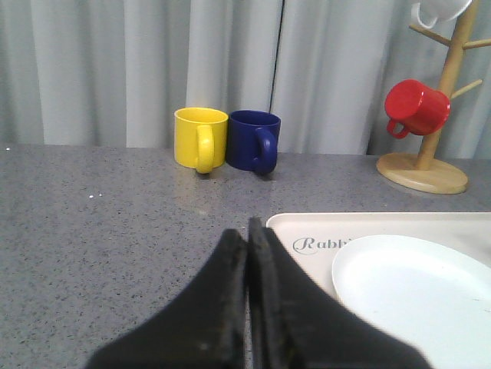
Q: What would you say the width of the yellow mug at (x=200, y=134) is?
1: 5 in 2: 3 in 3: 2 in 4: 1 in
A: 2
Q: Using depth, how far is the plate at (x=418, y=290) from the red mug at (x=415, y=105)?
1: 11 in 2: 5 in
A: 1
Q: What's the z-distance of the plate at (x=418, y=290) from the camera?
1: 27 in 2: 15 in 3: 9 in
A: 2
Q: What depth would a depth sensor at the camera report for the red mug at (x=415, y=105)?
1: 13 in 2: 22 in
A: 2
